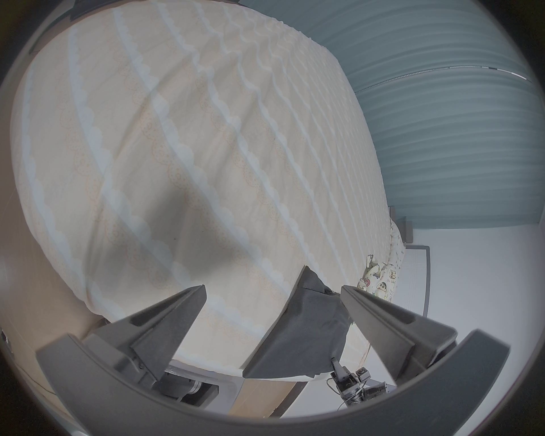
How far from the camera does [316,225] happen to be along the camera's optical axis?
26.9cm

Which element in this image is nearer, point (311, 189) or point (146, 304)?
point (146, 304)

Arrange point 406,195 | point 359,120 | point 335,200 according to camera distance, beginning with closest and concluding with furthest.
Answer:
point 335,200, point 359,120, point 406,195

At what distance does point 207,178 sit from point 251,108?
12.1cm

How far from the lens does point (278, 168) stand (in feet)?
0.671

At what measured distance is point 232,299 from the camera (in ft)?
0.503

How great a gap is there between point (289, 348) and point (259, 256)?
0.585ft

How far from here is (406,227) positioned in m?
1.409

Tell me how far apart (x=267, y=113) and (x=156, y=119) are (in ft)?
0.499

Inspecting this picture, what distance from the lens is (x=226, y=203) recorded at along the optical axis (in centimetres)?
15.2

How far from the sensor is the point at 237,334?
15.3cm

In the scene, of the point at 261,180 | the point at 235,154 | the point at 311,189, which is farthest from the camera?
the point at 311,189

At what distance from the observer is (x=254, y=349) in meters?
0.169

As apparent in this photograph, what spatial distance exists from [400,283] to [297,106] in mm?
1691

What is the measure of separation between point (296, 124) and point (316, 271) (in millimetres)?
281

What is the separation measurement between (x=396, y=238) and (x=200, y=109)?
163.6cm

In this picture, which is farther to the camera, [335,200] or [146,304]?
[335,200]

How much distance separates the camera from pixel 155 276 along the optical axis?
10.3 cm

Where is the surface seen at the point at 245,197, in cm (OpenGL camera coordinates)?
(-3.0, 2.4, -16.8)

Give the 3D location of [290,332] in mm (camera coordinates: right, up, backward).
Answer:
(30, -182, -198)

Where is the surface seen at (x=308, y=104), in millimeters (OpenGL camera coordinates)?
(83, 255, -276)

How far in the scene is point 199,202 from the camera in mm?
132

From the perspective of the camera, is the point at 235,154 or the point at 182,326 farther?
the point at 235,154
